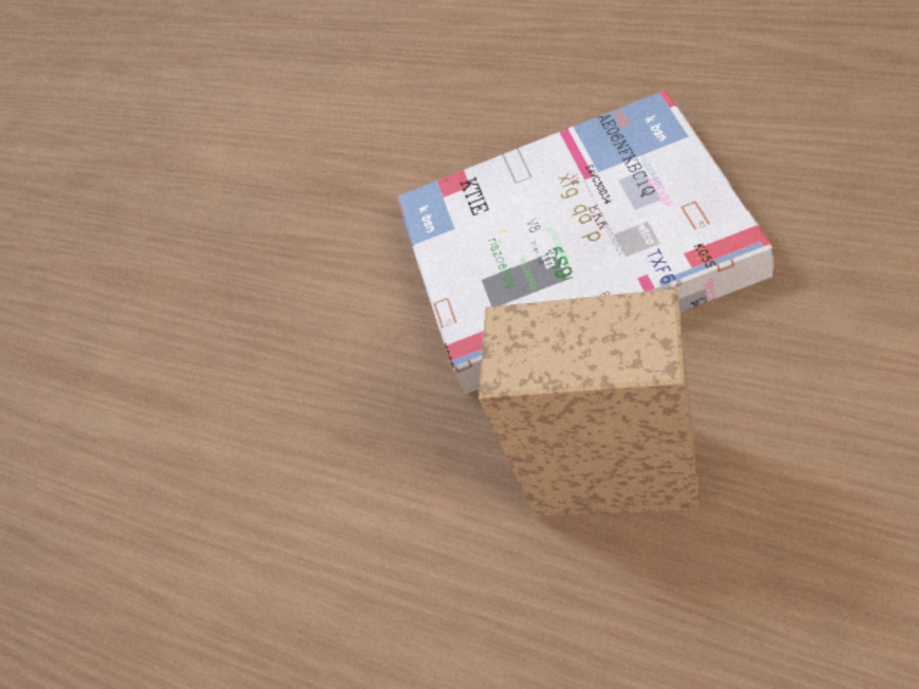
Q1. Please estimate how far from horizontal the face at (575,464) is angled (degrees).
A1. 90

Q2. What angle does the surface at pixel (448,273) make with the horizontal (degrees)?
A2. 0

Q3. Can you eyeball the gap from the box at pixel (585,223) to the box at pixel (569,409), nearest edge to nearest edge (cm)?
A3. 2

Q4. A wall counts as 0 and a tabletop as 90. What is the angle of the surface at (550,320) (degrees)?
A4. 90

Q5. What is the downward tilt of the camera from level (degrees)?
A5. 52

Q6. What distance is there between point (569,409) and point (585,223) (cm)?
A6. 10

